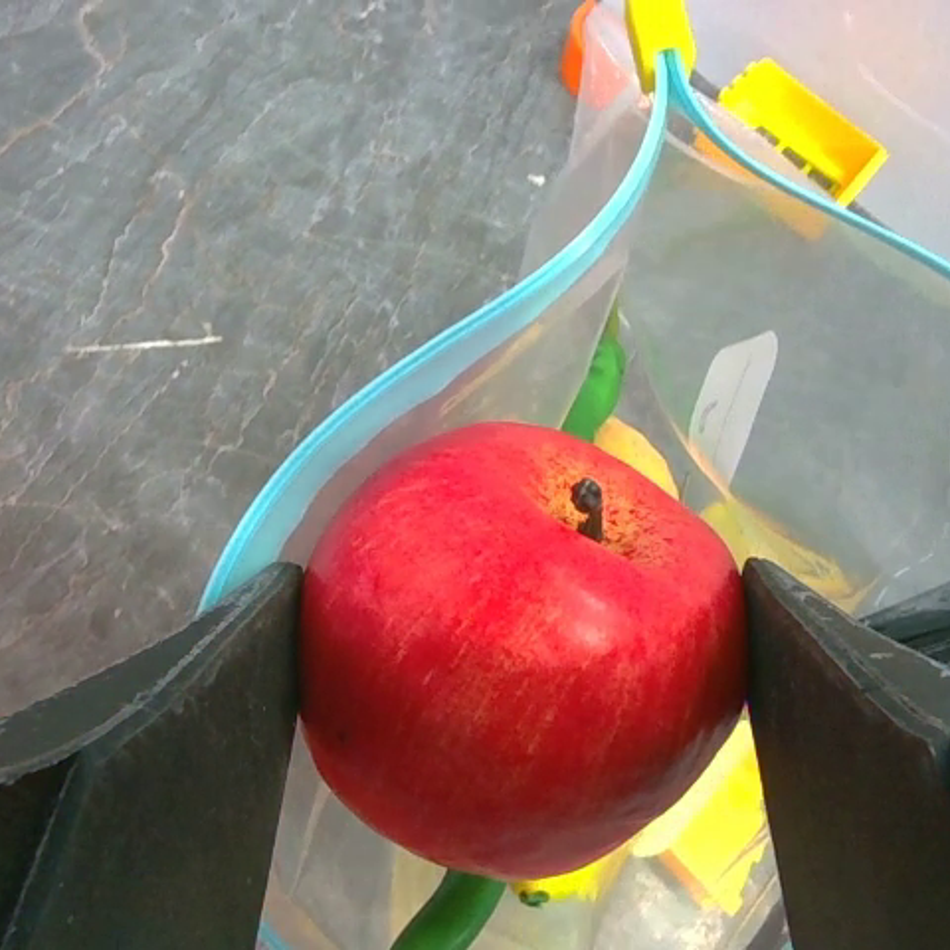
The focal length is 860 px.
<question>Where does the green stalk at pixel (472, 899) sit laterally compared with the fingertips? No need to be exact.</question>
<answer>Estimate: 0.01 meters left.</answer>
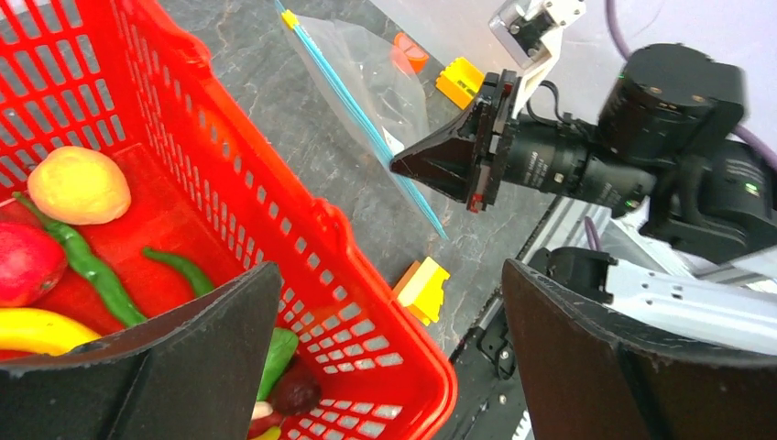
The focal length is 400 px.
<question>Where does the red basket at pixel (112, 89) sit laterally compared with the fingertips? No need to be exact.</question>
<answer>Estimate: 0.28 meters left.</answer>
